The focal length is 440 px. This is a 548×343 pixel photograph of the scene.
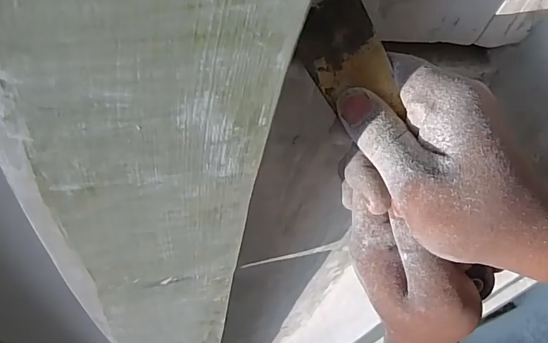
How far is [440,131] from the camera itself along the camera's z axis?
6.82 inches

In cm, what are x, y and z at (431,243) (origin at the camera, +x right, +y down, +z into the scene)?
(6.6, 3.1, 17.6)

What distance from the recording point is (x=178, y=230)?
0.150 meters

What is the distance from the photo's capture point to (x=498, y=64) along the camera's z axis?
10.40 inches

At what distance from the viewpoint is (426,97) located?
17.8 centimetres

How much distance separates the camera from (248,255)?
416 millimetres

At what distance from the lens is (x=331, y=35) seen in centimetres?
19.1

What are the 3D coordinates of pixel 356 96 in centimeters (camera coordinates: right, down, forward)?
(3.7, -3.4, 19.5)

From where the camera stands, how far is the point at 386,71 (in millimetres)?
195

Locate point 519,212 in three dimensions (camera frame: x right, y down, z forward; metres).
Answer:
(0.104, 0.020, 0.166)

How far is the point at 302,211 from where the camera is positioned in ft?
1.185

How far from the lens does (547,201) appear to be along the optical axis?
0.172m
